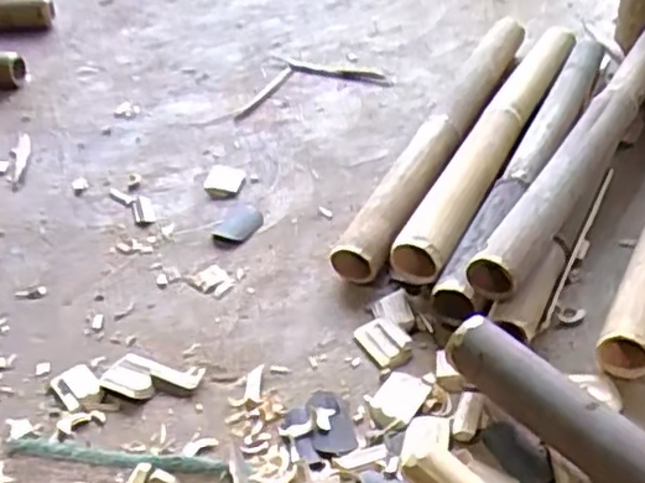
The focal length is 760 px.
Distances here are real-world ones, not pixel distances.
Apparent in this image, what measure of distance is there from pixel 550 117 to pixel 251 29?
0.60m

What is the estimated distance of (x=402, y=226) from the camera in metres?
0.81

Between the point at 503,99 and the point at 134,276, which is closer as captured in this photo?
the point at 134,276

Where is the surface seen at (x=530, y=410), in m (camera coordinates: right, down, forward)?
(0.168, 0.137, 0.614)

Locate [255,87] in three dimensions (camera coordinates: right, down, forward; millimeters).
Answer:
(-104, -240, 1179)

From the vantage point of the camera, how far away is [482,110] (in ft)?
3.33

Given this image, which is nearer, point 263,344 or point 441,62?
point 263,344

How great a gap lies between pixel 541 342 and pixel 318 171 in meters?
0.40

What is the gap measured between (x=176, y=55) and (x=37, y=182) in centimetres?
36.6

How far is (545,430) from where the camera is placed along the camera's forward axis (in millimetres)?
611

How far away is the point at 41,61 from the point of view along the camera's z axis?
1.27 meters

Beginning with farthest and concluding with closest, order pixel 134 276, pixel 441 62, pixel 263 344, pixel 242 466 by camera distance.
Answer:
pixel 441 62
pixel 134 276
pixel 263 344
pixel 242 466

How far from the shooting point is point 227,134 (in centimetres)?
109.3

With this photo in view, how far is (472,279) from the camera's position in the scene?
0.73 m

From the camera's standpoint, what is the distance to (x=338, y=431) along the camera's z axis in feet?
2.19

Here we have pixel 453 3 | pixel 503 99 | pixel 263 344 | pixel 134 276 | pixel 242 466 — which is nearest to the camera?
pixel 242 466

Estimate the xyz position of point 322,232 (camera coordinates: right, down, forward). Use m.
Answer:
(0.000, -0.011, 0.903)

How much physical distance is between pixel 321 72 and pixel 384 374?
0.63m

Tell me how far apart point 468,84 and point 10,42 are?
0.78 m

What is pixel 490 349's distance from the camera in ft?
2.11

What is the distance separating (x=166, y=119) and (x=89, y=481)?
2.104 feet

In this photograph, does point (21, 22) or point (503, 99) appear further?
point (21, 22)

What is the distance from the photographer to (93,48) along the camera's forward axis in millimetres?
1301
